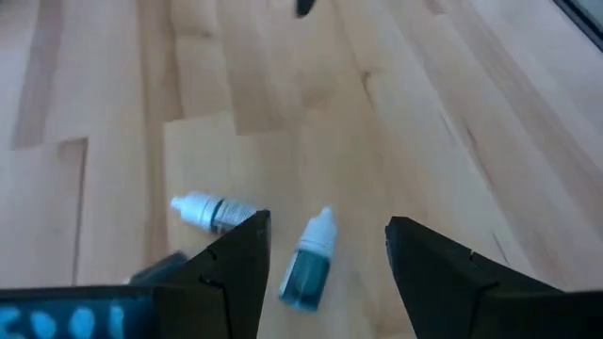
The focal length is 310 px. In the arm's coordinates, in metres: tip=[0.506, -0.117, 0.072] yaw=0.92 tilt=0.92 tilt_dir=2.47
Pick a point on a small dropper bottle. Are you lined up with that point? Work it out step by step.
Small dropper bottle: at (302, 286)
Where the gripper would land if lowered straight down: (324, 255)
Error right in the image ~ -0.010 m
Error up in the image ~ -0.013 m
Image right, in the arm's axes = (cos(yaw), sin(yaw)) = (cos(0.92), sin(0.92)) = (0.606, 0.796)
Image up, in the arm's axes = (-sin(yaw), cos(yaw)) = (-0.796, 0.606)
Move = error right * image right + error up * image up = -0.010 * (0.606, 0.796) + (-0.013) * (-0.796, 0.606) = (0.004, -0.016) m
Target = tip + move = (0.506, -0.117) + (0.004, -0.016) = (0.510, -0.133) m
Distance to move = sqrt(0.004**2 + (-0.016)**2) = 0.016 m
Lined up (within 0.02 m)? 0.016 < 0.02, so yes
